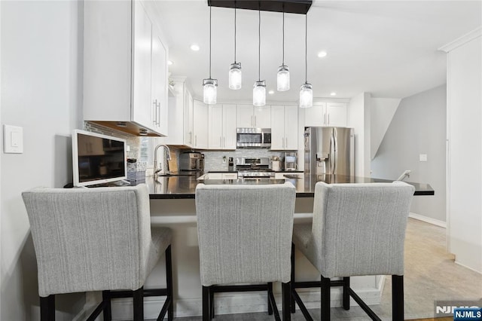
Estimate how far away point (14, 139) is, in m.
0.960
